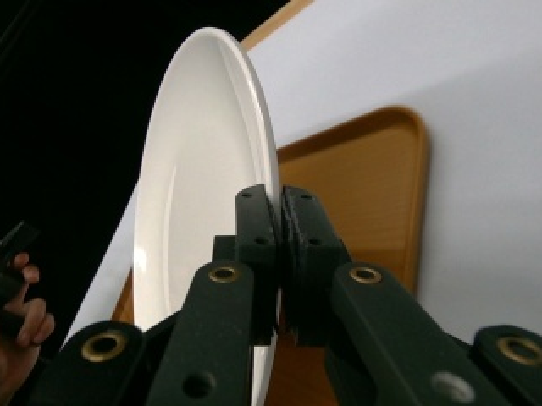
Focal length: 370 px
Q: What's the range from the camera to the round white ceramic plate located at 197,170?
A: 8.4 in or so.
Q: Determine whether pixel 480,291 is positioned farther from the camera than pixel 292,73.
A: no
Q: Depth estimate for pixel 82,271, please.
A: Roughly 47.3 in.
Q: What's the distance from my viewpoint to pixel 324,268?
A: About 3.1 in.
Q: Does pixel 539,256 lie beyond 3 in of the camera?
A: yes
Q: the depth at pixel 510,276?
A: Pixel 510,276 sits about 5.9 in away.
Q: Along the viewing direction, how far away is pixel 132,361?
A: 2.1 in from the camera.
